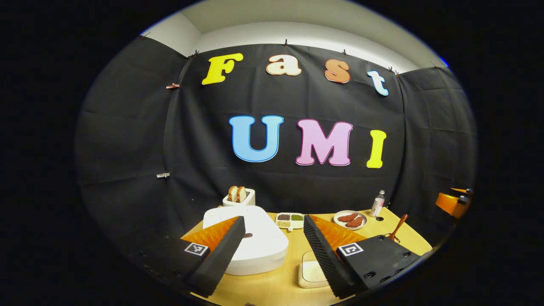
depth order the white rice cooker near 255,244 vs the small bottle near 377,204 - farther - The small bottle.
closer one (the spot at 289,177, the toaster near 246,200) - The toaster near 246,200.
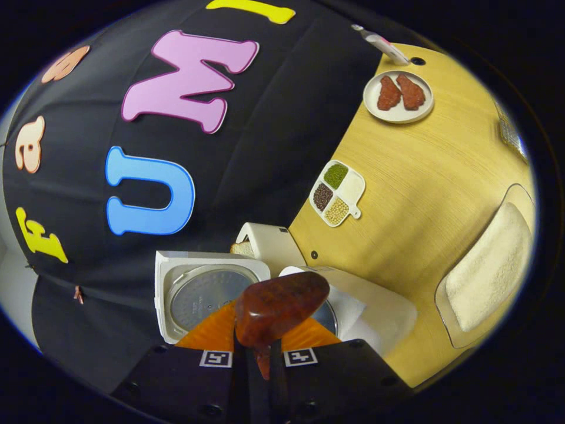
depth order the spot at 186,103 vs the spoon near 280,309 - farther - The spot at 186,103.
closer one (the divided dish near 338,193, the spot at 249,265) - The spot at 249,265.
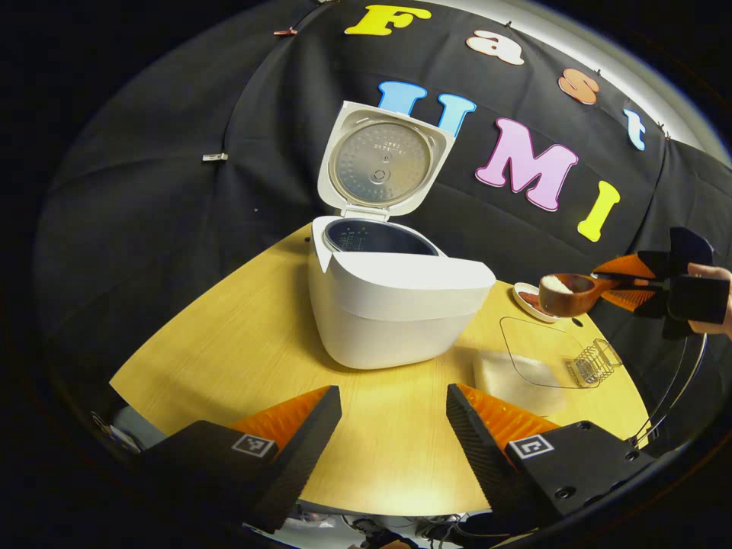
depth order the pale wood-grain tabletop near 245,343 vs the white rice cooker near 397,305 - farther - The pale wood-grain tabletop.
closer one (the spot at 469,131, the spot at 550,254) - The spot at 469,131.
